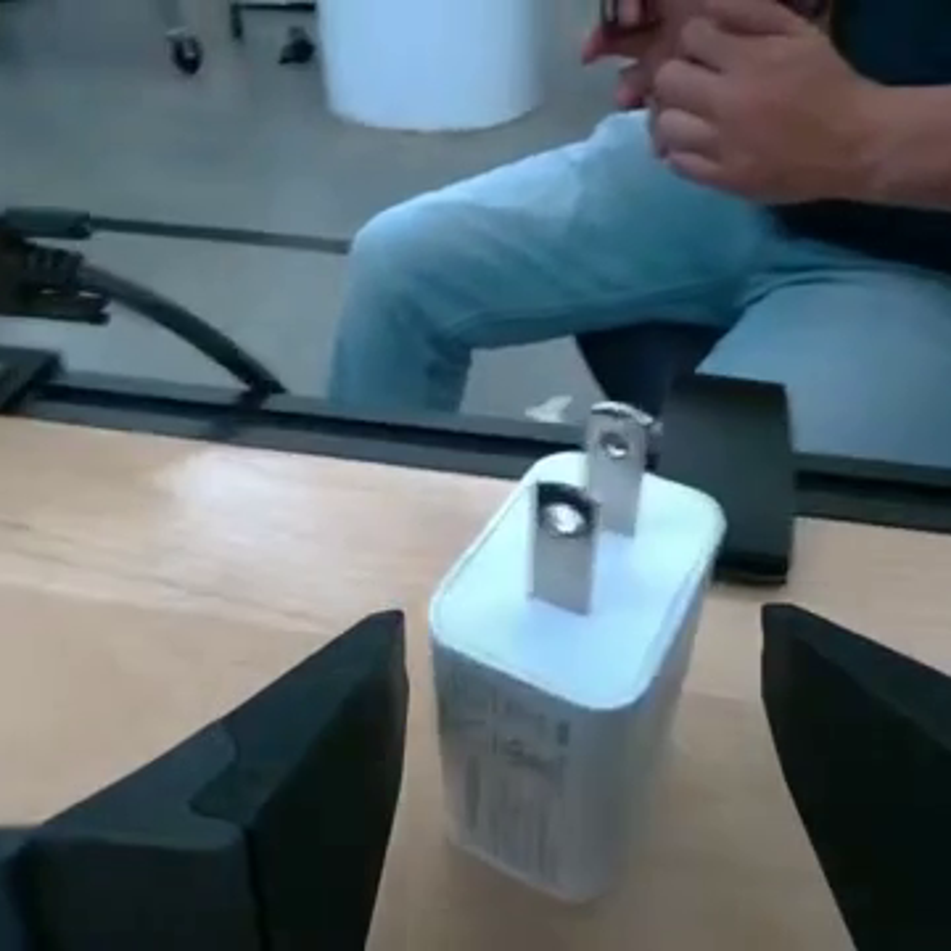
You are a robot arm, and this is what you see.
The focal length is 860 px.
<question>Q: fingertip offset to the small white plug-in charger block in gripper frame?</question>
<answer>left by 3 millimeters, up by 16 millimeters, back by 20 millimeters</answer>
